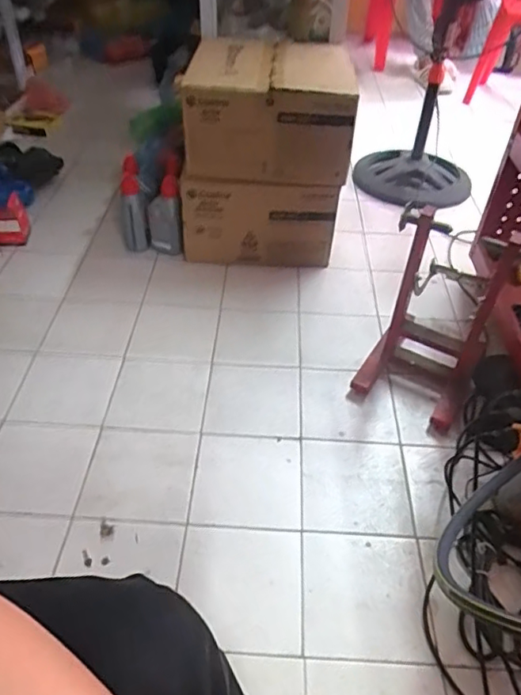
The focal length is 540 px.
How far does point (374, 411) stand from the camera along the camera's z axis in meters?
1.169

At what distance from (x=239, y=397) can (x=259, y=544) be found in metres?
0.334

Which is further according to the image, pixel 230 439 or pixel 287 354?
pixel 287 354

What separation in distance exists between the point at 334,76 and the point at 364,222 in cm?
60.0

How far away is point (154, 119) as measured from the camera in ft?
5.699

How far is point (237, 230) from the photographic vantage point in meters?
1.490

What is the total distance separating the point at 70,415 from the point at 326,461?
1.757ft

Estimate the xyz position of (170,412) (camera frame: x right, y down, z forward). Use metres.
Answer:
(-0.189, 0.136, 1.142)

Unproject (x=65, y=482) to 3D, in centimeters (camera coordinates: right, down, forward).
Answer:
(-35.3, 24.4, 98.1)

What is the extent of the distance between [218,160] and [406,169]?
3.040 ft

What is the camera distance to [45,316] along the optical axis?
4.520 ft

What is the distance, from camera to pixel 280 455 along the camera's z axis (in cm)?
107.4

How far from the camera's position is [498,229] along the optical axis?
1.486 m

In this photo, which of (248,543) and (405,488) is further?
(405,488)

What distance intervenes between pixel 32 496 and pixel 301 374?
23.99 inches

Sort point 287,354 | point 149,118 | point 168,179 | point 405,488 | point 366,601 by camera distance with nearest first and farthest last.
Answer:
point 366,601 < point 405,488 < point 287,354 < point 168,179 < point 149,118

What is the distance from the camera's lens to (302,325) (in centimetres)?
138.7

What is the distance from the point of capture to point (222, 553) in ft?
3.008

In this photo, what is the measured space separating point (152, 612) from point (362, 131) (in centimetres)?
275.6

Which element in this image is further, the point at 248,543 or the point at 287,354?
the point at 287,354

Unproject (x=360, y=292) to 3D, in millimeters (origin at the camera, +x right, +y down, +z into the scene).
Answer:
(273, -150, 1476)

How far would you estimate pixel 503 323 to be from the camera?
132.6 centimetres

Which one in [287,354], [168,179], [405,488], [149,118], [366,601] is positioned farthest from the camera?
[149,118]
